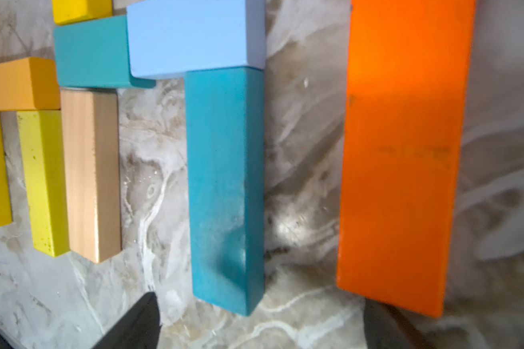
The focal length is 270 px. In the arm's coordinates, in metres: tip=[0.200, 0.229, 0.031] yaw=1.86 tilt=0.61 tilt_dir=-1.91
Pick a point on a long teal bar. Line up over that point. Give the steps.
Long teal bar: pixel (226, 184)
Where the gripper would land: (287, 279)
Error right in the image ~ -0.019 m
Error up in the image ~ 0.038 m
Image right, in the arm's axes = (cos(yaw), sin(yaw)) = (cos(1.86), sin(1.86)) = (-0.285, 0.958)
Image up, in the arm's axes = (-sin(yaw), cos(yaw)) = (-0.958, -0.285)
Move = error right * image right + error up * image up = -0.019 * (-0.285, 0.958) + 0.038 * (-0.958, -0.285) = (-0.031, -0.029) m
New position = tip + move = (0.200, 0.229) + (-0.031, -0.029) = (0.169, 0.200) m
Length of the move = sqrt((-0.031)**2 + (-0.029)**2) = 0.042 m
Lined up before moving (within 0.02 m)? 0.042 >= 0.02, so no
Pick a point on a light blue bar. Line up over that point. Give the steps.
Light blue bar: pixel (197, 22)
Where the gripper would land: (287, 279)
Error right in the image ~ -0.030 m
Error up in the image ~ 0.093 m
Image right, in the arm's axes = (cos(yaw), sin(yaw)) = (cos(1.86), sin(1.86)) = (-0.285, 0.958)
Image up, in the arm's axes = (-sin(yaw), cos(yaw)) = (-0.958, -0.285)
Move = error right * image right + error up * image up = -0.030 * (-0.285, 0.958) + 0.093 * (-0.958, -0.285) = (-0.081, -0.055) m
New position = tip + move = (0.200, 0.229) + (-0.081, -0.055) = (0.119, 0.174) m
Length of the move = sqrt((-0.081)**2 + (-0.055)**2) = 0.098 m
Lined up before moving (within 0.02 m)? 0.098 >= 0.02, so no
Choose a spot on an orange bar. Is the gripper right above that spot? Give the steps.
Orange bar: pixel (404, 122)
Where the gripper would land: (287, 279)
Error right in the image ~ 0.040 m
Error up in the image ~ 0.061 m
Image right, in the arm's axes = (cos(yaw), sin(yaw)) = (cos(1.86), sin(1.86)) = (-0.285, 0.958)
Image up, in the arm's axes = (-sin(yaw), cos(yaw)) = (-0.958, -0.285)
Move = error right * image right + error up * image up = 0.040 * (-0.285, 0.958) + 0.061 * (-0.958, -0.285) = (-0.070, 0.021) m
New position = tip + move = (0.200, 0.229) + (-0.070, 0.021) = (0.130, 0.250) m
Length of the move = sqrt((-0.070)**2 + 0.021**2) = 0.073 m
Lined up (within 0.02 m)? 0.073 >= 0.02, so no
